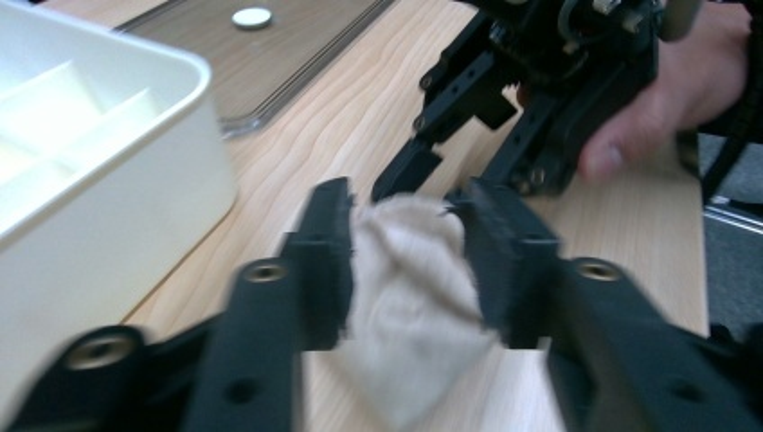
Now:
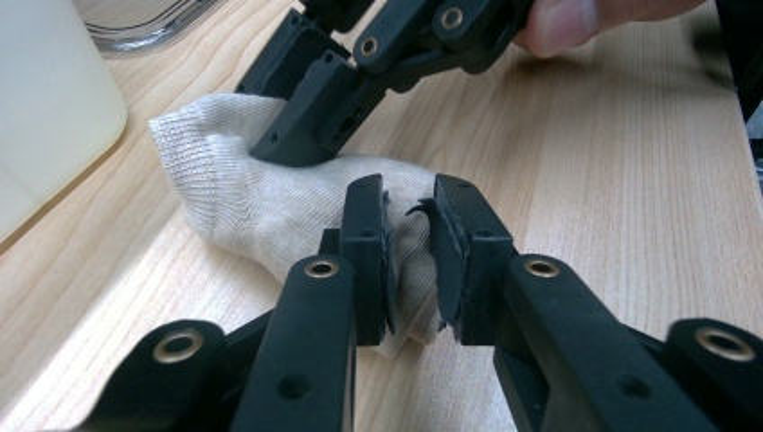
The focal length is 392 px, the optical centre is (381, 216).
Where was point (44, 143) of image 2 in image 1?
[192, 216]
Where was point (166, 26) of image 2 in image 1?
[260, 117]
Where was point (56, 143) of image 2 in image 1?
[198, 215]
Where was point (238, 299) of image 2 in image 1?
hidden
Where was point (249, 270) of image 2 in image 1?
hidden
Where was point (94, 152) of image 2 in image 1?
[216, 218]
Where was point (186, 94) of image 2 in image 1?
[275, 174]
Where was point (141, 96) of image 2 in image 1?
[242, 173]
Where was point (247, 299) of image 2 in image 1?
hidden
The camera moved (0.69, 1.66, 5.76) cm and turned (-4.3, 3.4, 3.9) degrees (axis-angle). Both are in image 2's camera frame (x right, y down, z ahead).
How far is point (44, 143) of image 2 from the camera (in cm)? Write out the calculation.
Match in image 1: (192, 216)
Lens distortion: small
With the camera's turn undone = (192, 216) rotated by (4.3, -3.4, -3.9) degrees = (162, 200)
Disparity in x = 162 - 44 = 118 px
Pixels from centre = 162 - 381 = -219 px
Depth = (focal length * move right - pixels from centre * move ahead) / disparity = (392 * 0.69 - (-219) * 5.76) / 118 = (270.48 - (-1261.44)) / 118 = 1531.92 / 118 = 13.0 cm
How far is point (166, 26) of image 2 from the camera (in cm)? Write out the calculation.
Match in image 1: (260, 117)
Lens distortion: small
With the camera's turn undone = (260, 117) rotated by (4.3, -3.4, -3.9) degrees = (223, 92)
Disparity in y = 92 - 26 = 66 px
Pixels from centre = 92 - 216 = -124 px
Depth = (focal length * move down - pixels from centre * move ahead) / disparity = (392 * 1.66 - (-124) * 5.76) / 66 = (650.72 - (-714.24)) / 66 = 1364.96 / 66 = 20.7 cm
